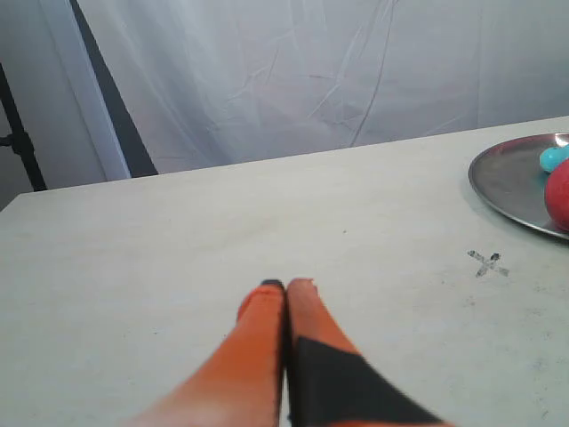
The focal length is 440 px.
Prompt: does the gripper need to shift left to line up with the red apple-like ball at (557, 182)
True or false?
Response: false

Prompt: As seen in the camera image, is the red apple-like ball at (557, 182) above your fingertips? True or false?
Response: true

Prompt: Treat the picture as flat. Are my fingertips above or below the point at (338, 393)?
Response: above

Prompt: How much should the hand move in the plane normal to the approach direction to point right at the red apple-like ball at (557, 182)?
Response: right 25.2 centimeters; down 6.2 centimeters

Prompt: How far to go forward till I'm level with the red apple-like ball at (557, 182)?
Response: 28.5 centimeters

